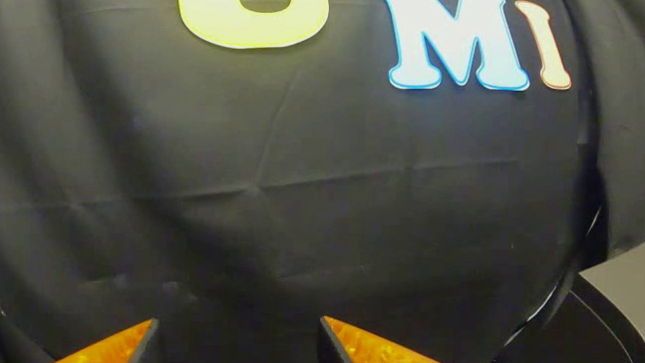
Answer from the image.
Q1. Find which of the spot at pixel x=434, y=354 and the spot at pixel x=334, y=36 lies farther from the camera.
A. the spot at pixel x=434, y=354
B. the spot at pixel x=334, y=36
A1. A. the spot at pixel x=434, y=354

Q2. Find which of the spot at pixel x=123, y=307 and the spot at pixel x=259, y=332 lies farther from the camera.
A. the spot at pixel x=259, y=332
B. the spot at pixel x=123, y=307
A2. A. the spot at pixel x=259, y=332

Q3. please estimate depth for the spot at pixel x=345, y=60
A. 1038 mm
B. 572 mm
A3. B. 572 mm

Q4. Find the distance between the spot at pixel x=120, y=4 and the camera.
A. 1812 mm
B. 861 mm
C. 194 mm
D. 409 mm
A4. D. 409 mm

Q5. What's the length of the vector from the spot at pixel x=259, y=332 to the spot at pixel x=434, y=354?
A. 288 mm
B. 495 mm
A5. B. 495 mm

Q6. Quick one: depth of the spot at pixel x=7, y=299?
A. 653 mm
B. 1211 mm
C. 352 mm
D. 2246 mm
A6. C. 352 mm

